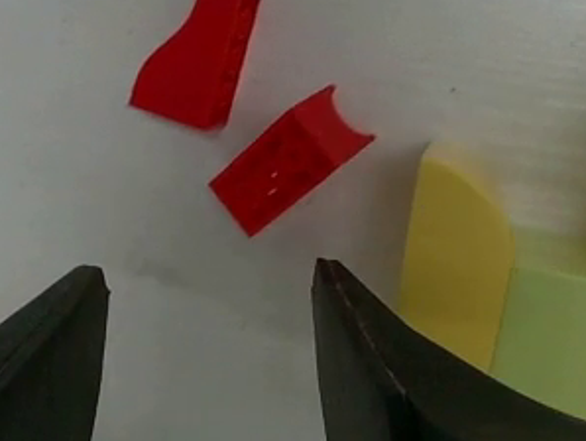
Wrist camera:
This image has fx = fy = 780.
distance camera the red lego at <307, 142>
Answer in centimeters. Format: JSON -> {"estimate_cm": 16.1}
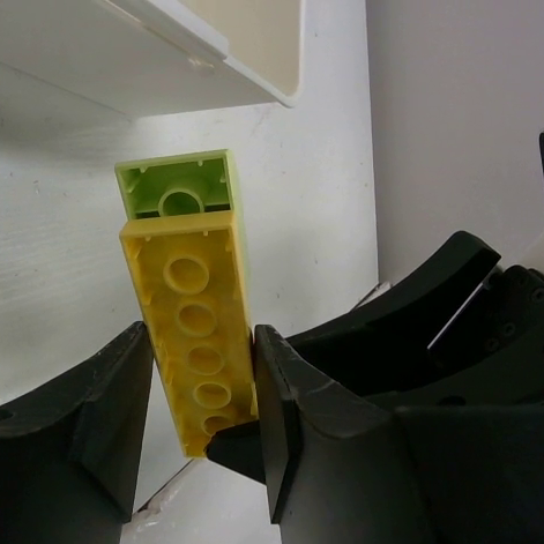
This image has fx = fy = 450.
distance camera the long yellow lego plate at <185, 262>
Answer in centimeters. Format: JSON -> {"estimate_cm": 12.7}
